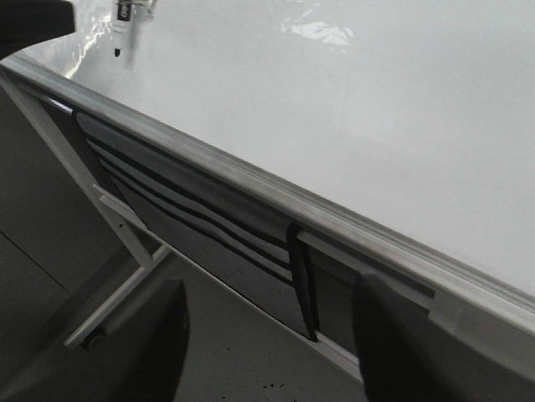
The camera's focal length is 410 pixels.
Q1. Looking down the gripper's axis, how far ahead of the tips is the marker (cm)?
A1. 29.5

Q2. Quick one: is the marker leftward of the tool tip? Yes or no?
A2. Yes

Q3. you need to point at the marker - up or down in your camera picture?
A3. up

